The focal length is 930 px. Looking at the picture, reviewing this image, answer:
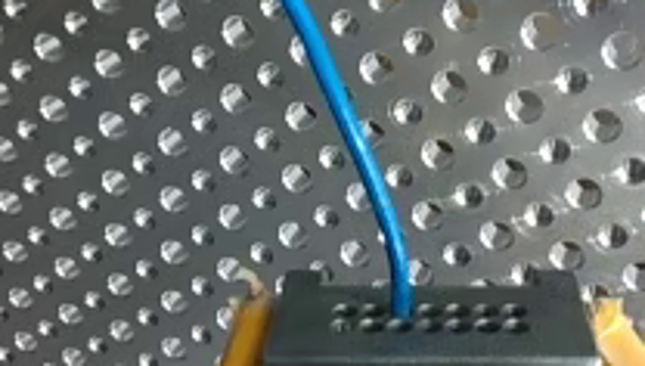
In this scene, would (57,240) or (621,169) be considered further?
(57,240)

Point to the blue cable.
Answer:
(308, 38)

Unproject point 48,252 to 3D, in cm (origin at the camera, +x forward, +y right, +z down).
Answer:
(32.6, -9.2, 2.4)

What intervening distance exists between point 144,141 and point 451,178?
0.095m

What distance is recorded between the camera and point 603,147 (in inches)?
9.05

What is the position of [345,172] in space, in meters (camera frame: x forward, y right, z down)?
(0.263, 0.007, -0.003)

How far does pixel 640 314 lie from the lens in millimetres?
247

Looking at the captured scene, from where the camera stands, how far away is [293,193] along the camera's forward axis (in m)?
0.274

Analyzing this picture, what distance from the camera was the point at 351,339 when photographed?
0.117m

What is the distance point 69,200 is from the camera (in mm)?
310

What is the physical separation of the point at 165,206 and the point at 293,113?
58 mm

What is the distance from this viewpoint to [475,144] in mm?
244

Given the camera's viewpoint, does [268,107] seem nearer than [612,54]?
No

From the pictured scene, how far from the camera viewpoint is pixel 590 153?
0.760 ft

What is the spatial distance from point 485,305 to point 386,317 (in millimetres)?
13

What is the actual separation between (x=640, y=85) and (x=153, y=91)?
0.451 ft

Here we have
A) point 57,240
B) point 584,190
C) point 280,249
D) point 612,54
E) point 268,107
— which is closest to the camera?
point 612,54

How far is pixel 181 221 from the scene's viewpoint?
29.6 cm
